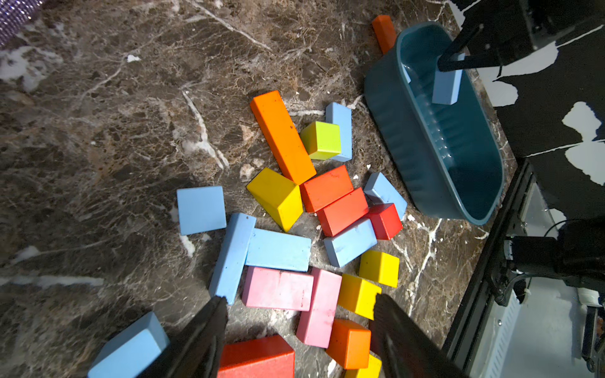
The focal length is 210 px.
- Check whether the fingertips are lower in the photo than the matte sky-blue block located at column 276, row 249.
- Yes.
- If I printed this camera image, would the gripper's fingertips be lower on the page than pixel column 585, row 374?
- No.
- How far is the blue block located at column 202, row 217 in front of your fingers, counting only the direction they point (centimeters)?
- 6.0 cm.
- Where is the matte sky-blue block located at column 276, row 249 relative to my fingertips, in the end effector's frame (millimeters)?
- Left by 18 mm, down by 43 mm and forward by 78 mm.
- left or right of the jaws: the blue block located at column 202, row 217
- Left.
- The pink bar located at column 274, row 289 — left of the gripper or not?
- Yes.
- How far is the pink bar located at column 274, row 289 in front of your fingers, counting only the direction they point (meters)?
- 0.059 m.
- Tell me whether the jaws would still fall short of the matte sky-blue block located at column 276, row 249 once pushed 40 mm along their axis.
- Yes.
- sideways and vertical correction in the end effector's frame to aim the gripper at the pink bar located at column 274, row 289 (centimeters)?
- Left by 1.9 cm and down by 6.6 cm.
